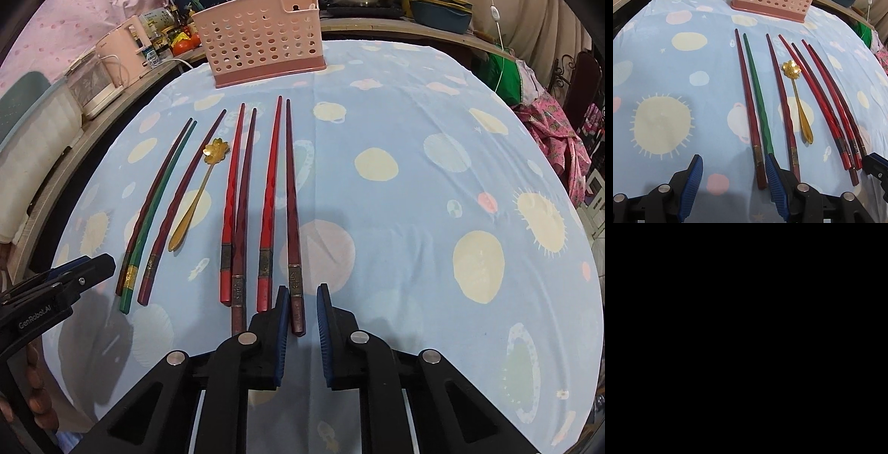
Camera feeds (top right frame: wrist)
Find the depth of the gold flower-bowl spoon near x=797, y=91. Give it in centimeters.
The gold flower-bowl spoon near x=797, y=91 has a depth from the camera of 20.2 cm.
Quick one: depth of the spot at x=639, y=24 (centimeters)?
Looking through the camera, the spot at x=639, y=24 is about 21.8 cm away.
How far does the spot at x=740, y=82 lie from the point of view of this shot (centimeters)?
Measured from the camera, the spot at x=740, y=82 is 18.8 cm away.
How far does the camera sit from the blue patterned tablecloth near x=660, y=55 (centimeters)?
Looking through the camera, the blue patterned tablecloth near x=660, y=55 is about 18.4 cm away.
